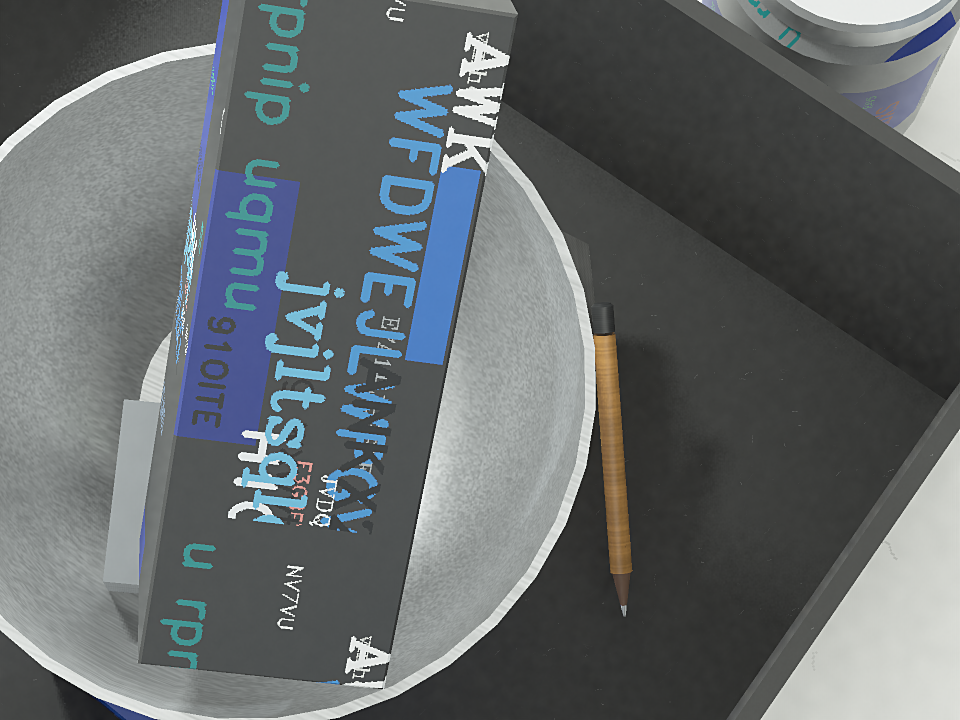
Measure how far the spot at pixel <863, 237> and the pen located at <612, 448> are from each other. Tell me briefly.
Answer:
Around 10.9 centimetres.
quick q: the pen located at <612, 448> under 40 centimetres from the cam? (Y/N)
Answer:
N
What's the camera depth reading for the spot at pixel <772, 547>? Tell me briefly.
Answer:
Looks like 85.1 centimetres.
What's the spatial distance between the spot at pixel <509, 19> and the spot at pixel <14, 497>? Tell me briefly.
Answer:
23.7 centimetres
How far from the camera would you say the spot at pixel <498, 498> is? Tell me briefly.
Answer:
Roughly 74.7 centimetres.
